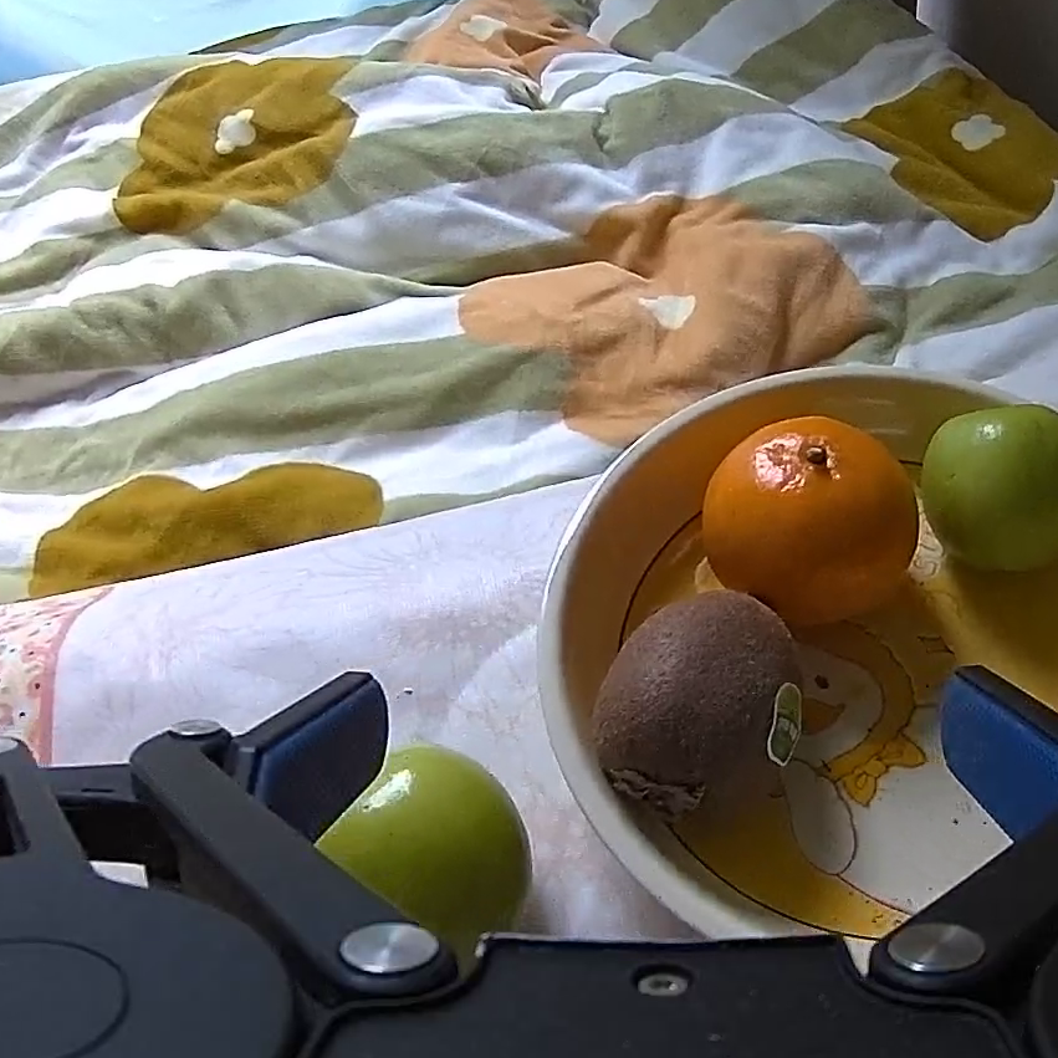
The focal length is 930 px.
Operator: Swinging the camera left or right: which one points it more at the green fruit at pixel (1005, 480)?
Robot: right
Operator: If the arm must stay on the far side of the kiwi at pixel (688, 694) from the green fruit at pixel (1005, 480), which side of the kiwi at pixel (688, 694) should it be on, left or right?
Robot: left
Operator: Suppose the arm on whichever side of the frame is closer handles the kiwi at pixel (688, 694). Is that the left-side arm?
Robot: no
Operator: If the photo were flipped vertically, which side would the small orange at pixel (812, 514) be on, left or right?
Robot: right
